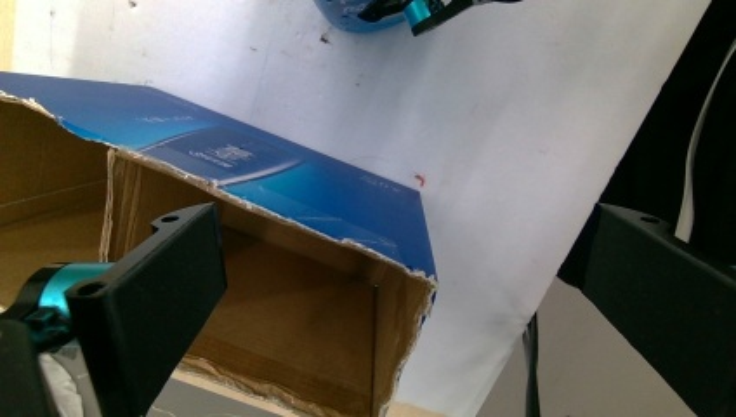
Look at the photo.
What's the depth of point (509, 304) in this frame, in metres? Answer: Measured from the camera, point (509, 304) is 0.341 metres away.
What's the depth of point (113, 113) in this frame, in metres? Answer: Measured from the camera, point (113, 113) is 0.197 metres away.
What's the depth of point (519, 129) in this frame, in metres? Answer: Measured from the camera, point (519, 129) is 0.300 metres away.
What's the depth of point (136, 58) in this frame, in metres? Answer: Measured from the camera, point (136, 58) is 0.306 metres away.
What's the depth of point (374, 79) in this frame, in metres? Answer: Measured from the camera, point (374, 79) is 0.298 metres away.
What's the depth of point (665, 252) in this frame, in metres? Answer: Measured from the camera, point (665, 252) is 0.074 metres away.
